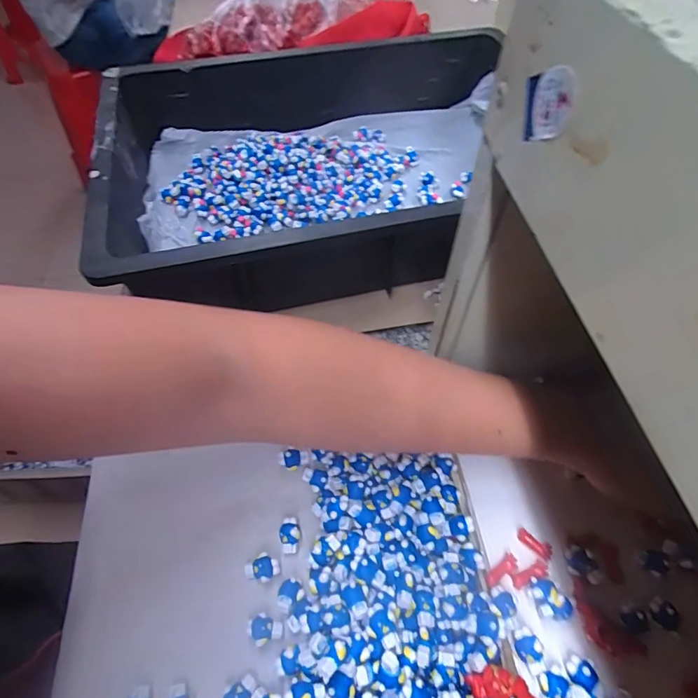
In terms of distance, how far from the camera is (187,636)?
27.1 centimetres

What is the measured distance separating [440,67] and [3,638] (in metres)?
0.700

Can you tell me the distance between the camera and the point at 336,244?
0.334 metres

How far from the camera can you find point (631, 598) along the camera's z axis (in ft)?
0.884

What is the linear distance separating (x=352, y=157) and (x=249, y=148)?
11.6 centimetres

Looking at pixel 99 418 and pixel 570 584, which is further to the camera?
pixel 570 584

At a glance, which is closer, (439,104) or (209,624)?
(209,624)

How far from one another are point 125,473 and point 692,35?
35.8 cm

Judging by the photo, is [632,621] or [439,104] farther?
[439,104]

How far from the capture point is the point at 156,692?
0.251 metres

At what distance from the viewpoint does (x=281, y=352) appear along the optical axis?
239 mm

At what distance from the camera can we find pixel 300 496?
1.036 ft

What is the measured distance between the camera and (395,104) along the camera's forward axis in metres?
0.547

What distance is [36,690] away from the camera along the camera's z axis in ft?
1.131

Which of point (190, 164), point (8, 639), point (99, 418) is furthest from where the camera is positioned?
point (190, 164)

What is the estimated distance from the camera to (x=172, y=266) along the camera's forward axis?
0.309 metres

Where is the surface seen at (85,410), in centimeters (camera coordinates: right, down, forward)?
(-11.9, 2.8, 20.2)

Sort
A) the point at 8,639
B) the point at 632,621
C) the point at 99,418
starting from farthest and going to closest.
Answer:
the point at 8,639 > the point at 632,621 > the point at 99,418

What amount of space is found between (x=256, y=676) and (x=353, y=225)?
0.974ft

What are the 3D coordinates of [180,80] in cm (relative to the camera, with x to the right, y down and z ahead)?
(-18.0, -28.7, 47.6)

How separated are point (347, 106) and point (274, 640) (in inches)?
21.15

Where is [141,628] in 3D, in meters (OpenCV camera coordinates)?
(-0.128, 0.172, 0.274)

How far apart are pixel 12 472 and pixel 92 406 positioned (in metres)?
0.868
